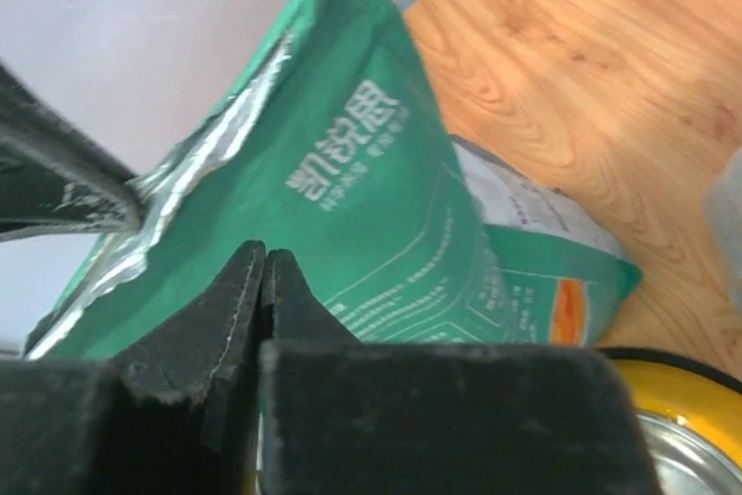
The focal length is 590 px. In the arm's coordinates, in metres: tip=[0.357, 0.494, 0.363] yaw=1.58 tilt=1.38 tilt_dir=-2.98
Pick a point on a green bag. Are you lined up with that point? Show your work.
Green bag: pixel (337, 187)
Spot straight below the gripper: (367, 296)
Gap right in the image ~ 0.009 m, ignoring height (the point only appears left of the landing spot because of the viewpoint)
Gap up in the image ~ 0.024 m
Image right, in the arm's axes = (cos(yaw), sin(yaw)) = (cos(1.58), sin(1.58)) = (-0.009, 1.000)
Image up, in the arm's axes = (-sin(yaw), cos(yaw)) = (-1.000, -0.009)
Move = gap right * image right + gap up * image up = 0.009 * (-0.009, 1.000) + 0.024 * (-1.000, -0.009) = (-0.024, 0.009) m
New position = tip + move = (0.357, 0.494) + (-0.024, 0.009) = (0.333, 0.503) m
Distance to move = sqrt((-0.024)**2 + 0.009**2) = 0.026 m
Lined up (within 0.02 m)? 0.026 >= 0.02, so no
